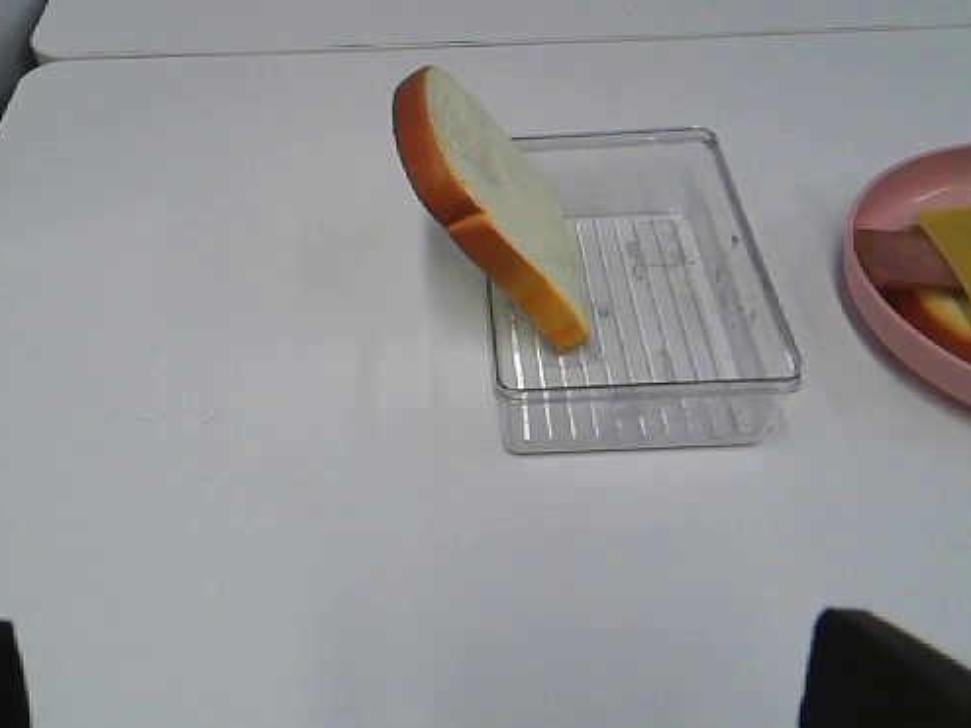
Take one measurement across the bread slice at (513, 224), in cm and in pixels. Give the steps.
Physical size ≈ 15.2 cm
Opposite edges: (396, 89), (590, 313)
Size in the image = √((590 − 396)² + (313 − 89)²) = 296 px
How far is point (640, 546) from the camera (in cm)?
42.0
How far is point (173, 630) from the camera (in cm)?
40.1
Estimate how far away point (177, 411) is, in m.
0.480
